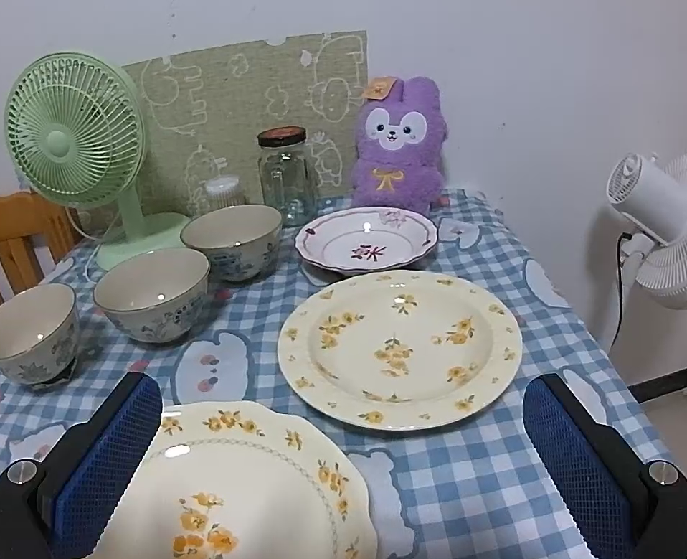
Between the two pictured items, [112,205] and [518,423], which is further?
[112,205]

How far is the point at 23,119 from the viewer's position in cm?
42.1

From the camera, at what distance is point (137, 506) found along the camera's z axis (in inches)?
10.12

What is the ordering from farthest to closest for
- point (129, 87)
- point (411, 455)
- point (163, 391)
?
point (129, 87) → point (163, 391) → point (411, 455)

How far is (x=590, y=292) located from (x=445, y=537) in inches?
31.50

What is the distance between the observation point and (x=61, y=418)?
1.112 feet

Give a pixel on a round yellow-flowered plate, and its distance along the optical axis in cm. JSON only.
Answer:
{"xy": [399, 348], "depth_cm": 39.6}

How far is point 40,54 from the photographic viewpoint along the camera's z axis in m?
0.56

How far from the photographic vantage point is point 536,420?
10.2cm

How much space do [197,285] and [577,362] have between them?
13.97 inches

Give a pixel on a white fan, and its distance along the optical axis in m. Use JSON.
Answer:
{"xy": [683, 225], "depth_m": 0.558}

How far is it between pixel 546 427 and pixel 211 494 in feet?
0.82

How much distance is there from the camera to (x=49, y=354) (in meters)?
0.34

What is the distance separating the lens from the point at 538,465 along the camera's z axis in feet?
0.89

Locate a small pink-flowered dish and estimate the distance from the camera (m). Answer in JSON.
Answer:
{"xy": [367, 240], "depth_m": 0.583}

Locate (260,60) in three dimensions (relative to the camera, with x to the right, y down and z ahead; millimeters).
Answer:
(-129, -337, 616)

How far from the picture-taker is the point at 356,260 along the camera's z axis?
21.32 inches

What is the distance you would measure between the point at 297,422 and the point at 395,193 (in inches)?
15.57

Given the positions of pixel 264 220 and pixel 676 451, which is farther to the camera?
pixel 676 451

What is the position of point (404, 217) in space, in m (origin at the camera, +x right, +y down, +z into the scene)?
(0.083, -0.083, 0.588)
